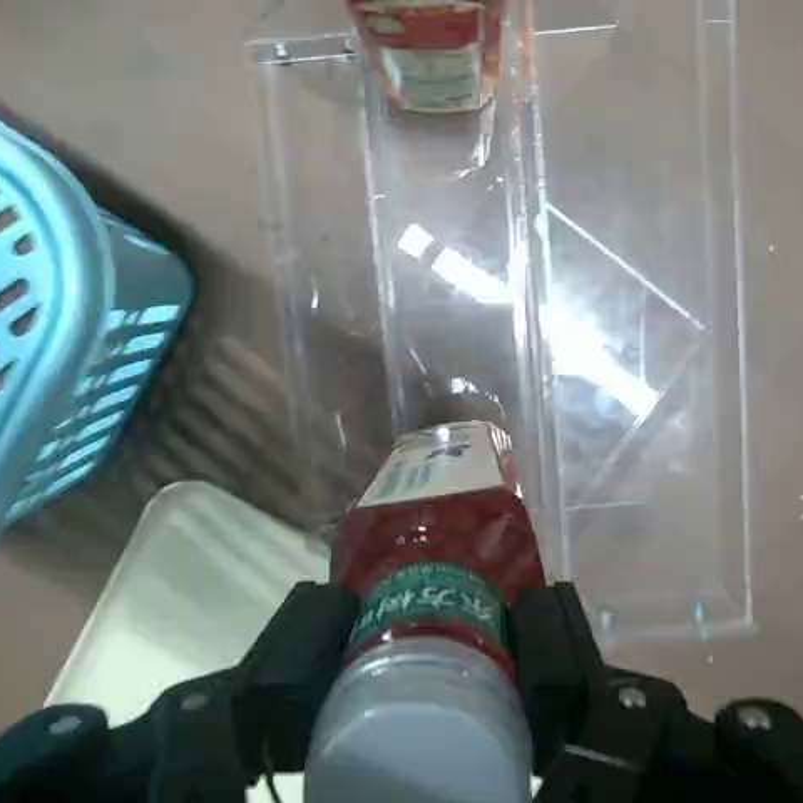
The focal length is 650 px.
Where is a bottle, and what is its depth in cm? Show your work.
Location: (432, 49)
Opposite edges: (368, 56), (499, 56)
Size in pixels = 499 − 368 = 131 px
Actual size ≈ 5.5 cm
Distance = focal length × actual size / size in pixels = 650 × 5.5 / 131 = 27.3 cm
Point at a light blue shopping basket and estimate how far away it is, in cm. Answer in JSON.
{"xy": [61, 305], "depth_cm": 24.2}
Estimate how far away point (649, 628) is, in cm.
45.1
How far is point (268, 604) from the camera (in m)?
0.444
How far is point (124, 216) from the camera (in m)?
0.413
